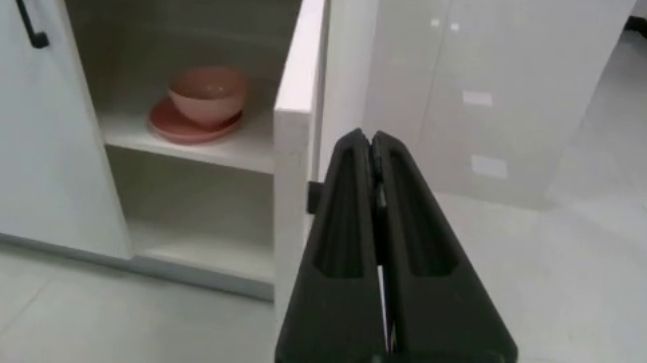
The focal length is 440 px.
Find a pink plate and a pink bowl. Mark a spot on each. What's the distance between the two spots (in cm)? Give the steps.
Pink plate: pixel (170, 123), depth ≈ 80.2 cm
Pink bowl: pixel (209, 89), depth ≈ 86.1 cm
Offset in the image plane ≈ 9.1 cm
Depth offset = 86.1 - 80.2 = 5.9 cm
Total distance = sqrt(offset in the image plane^2 + depth offset^2) = sqrt(9.1^2 + 5.9^2) = 10.8 cm
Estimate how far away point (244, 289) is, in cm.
100.0
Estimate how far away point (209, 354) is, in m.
0.890
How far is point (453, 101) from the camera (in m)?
1.252
